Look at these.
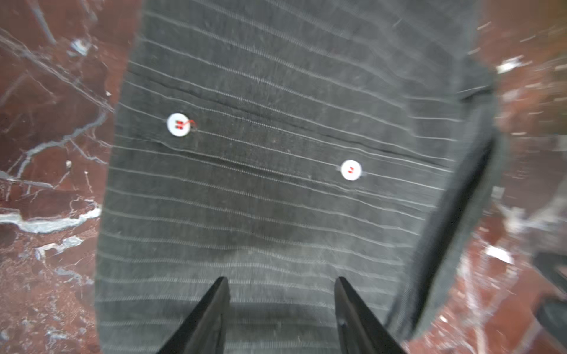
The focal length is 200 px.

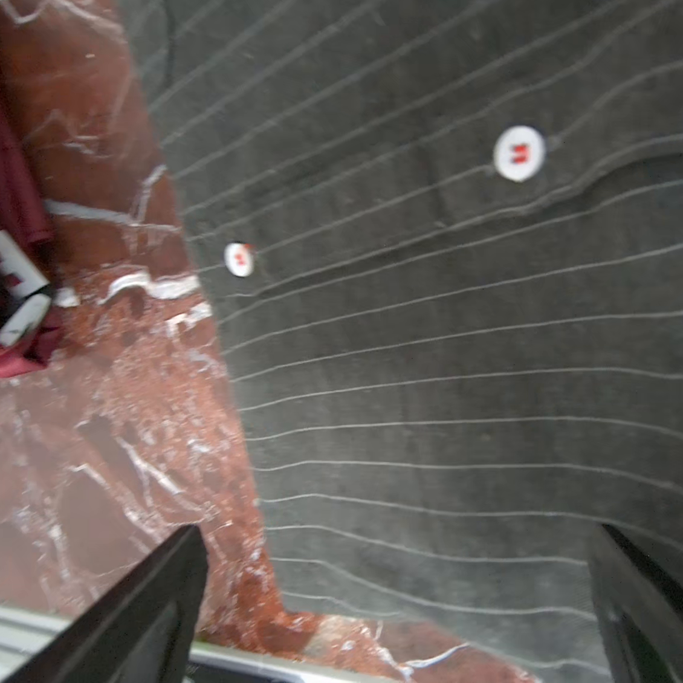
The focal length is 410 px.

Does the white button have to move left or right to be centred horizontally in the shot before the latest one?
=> right
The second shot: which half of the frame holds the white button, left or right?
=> right
